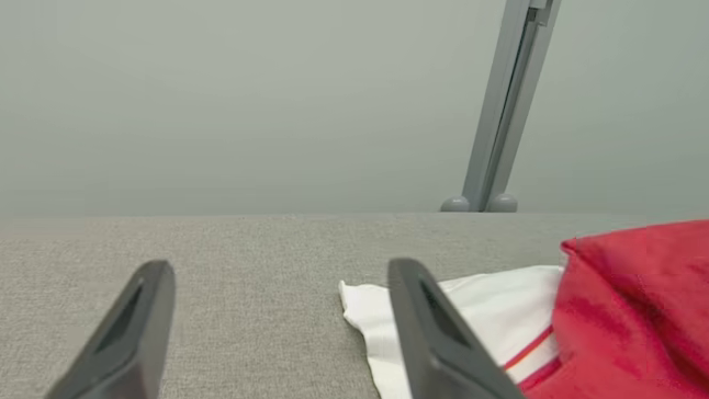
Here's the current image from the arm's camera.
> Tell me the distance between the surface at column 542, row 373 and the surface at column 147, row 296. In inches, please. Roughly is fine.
8in
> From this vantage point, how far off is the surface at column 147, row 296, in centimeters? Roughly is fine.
9cm
